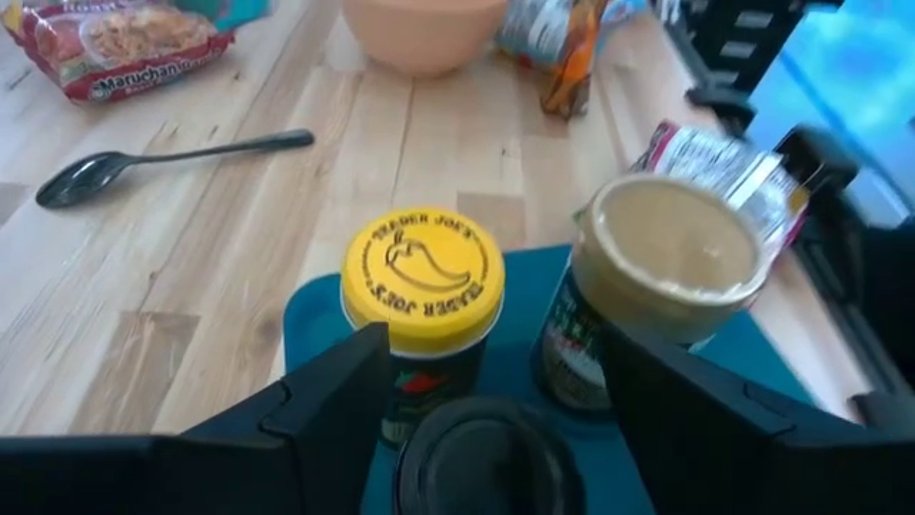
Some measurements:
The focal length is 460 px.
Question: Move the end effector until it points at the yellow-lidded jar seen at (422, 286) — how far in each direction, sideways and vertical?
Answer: Left: 2.0 cm; up: 0.6 cm.

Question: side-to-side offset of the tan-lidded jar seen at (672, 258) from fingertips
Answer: Right: 5.7 cm.

